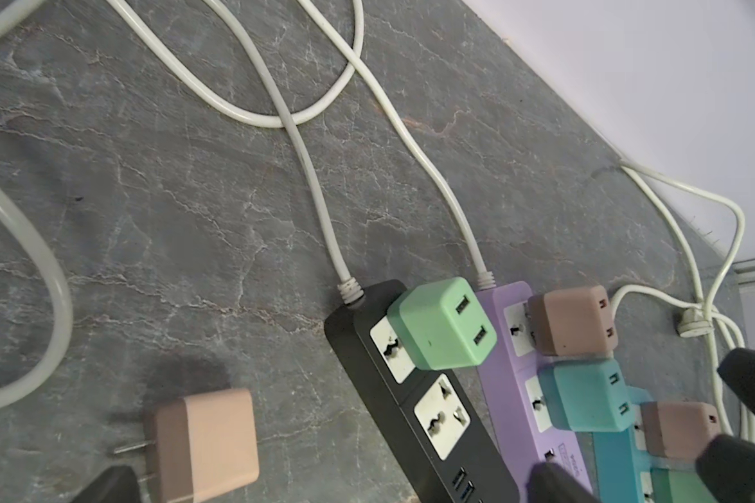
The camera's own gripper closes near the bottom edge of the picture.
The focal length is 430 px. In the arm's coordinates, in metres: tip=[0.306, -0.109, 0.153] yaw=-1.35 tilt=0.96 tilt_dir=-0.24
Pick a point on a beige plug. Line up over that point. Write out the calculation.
Beige plug: pixel (207, 446)
Where the gripper would land: (176, 458)
Error right in the image ~ 0.013 m
Error up in the image ~ 0.004 m
Image right, in the arm's axes = (cos(yaw), sin(yaw)) = (cos(-1.35), sin(-1.35)) = (0.219, -0.976)
Image up, in the arm's axes = (-sin(yaw), cos(yaw)) = (0.976, 0.219)
Move = error right * image right + error up * image up = 0.013 * (0.219, -0.976) + 0.004 * (0.976, 0.219) = (0.007, -0.012) m
Target = tip + move = (0.306, -0.109) + (0.007, -0.012) = (0.313, -0.121) m
Length of the move = sqrt(0.007**2 + (-0.012)**2) = 0.014 m
Already lined up (within 0.02 m)? 0.014 < 0.02, so yes
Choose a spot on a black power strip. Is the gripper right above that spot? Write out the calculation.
Black power strip: pixel (427, 421)
Where the gripper would land: (176, 458)
Error right in the image ~ 0.141 m
Error up in the image ~ 0.012 m
Image right, in the arm's axes = (cos(yaw), sin(yaw)) = (cos(-1.35), sin(-1.35)) = (0.219, -0.976)
Image up, in the arm's axes = (-sin(yaw), cos(yaw)) = (0.976, 0.219)
Move = error right * image right + error up * image up = 0.141 * (0.219, -0.976) + 0.012 * (0.976, 0.219) = (0.043, -0.135) m
Target = tip + move = (0.306, -0.109) + (0.043, -0.135) = (0.349, -0.244) m
Length of the move = sqrt(0.043**2 + (-0.135)**2) = 0.142 m
Lined up (within 0.02 m)? 0.142 >= 0.02, so no
